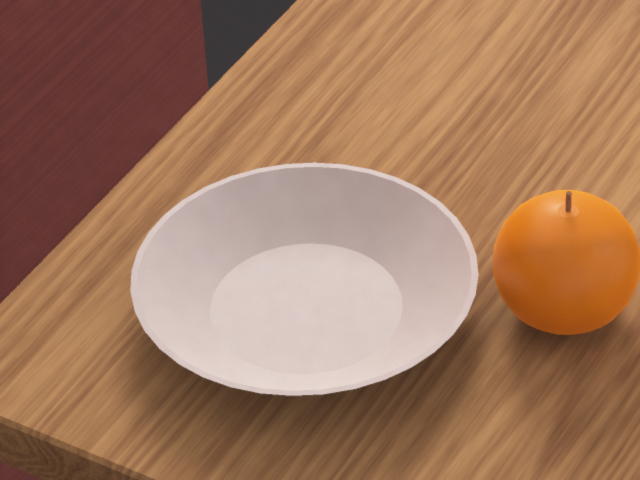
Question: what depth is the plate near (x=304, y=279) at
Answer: 110.7 cm

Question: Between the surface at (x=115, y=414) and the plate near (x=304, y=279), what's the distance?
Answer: 11.3 cm

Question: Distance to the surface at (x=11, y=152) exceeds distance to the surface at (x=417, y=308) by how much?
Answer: 66.2 cm

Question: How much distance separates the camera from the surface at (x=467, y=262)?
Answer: 108.2 cm

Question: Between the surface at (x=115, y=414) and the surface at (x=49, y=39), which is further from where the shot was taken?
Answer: The surface at (x=49, y=39)

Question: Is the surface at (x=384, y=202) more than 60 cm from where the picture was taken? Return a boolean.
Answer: True

